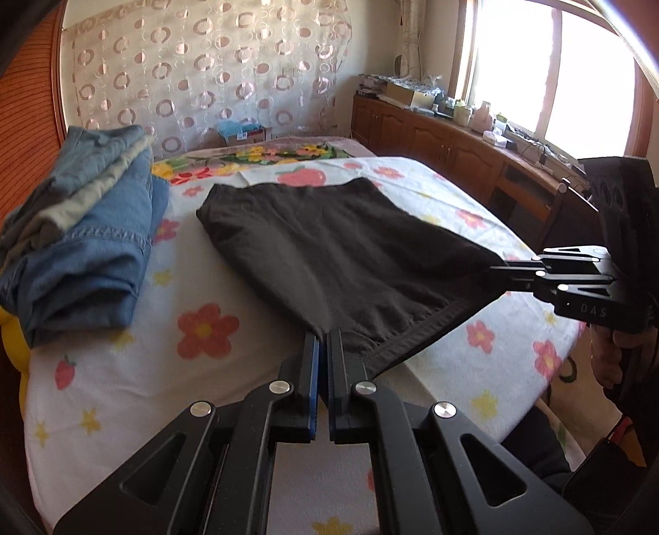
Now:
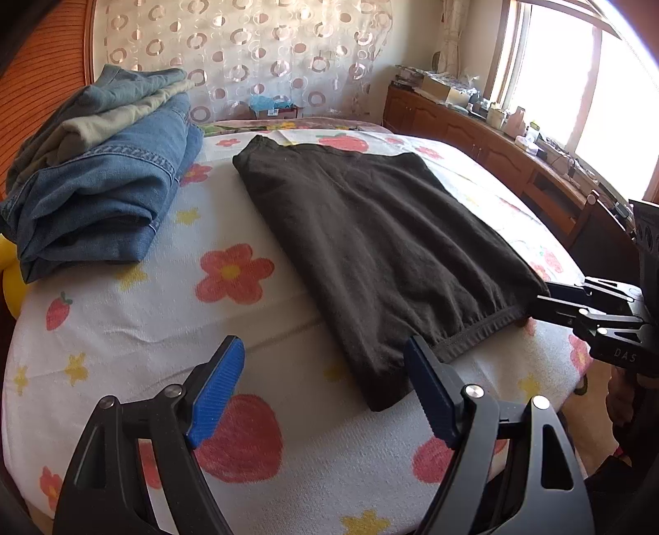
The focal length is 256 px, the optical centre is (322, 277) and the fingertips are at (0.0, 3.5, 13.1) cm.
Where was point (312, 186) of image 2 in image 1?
[266, 230]
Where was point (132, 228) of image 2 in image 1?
[116, 299]
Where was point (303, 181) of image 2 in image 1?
[258, 227]
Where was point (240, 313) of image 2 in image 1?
[215, 366]
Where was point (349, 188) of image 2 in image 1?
[300, 228]
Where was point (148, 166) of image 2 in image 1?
[120, 244]
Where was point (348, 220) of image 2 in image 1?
[299, 261]
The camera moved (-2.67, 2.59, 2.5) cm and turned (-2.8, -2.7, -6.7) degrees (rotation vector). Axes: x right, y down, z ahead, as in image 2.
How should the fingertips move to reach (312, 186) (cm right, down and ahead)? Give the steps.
Same point in image 1: (266, 230)
Lens distortion: too large to triangulate
Depth ~ 21.3 cm
Right of the camera ~ -0.9 cm
Down from the camera ~ -7.9 cm
From the fingertips = (right, down, depth) - fingertips = (-0.9, -7.9, 21.3) - (0.0, 3.5, 13.1) = (-0.9, -11.4, 8.2) cm
Would closing now pinch that exact spot? no
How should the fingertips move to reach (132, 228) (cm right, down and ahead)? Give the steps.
Same point in image 1: (116, 299)
Lens distortion: too large to triangulate
Depth ~ 14.7 cm
Right of the camera ~ -14.0 cm
Down from the camera ~ -3.6 cm
From the fingertips = (right, down, depth) - fingertips = (-14.0, -3.6, 14.7) - (0.0, 3.5, 13.1) = (-14.0, -7.1, 1.6) cm
Would closing now pinch that exact spot? no
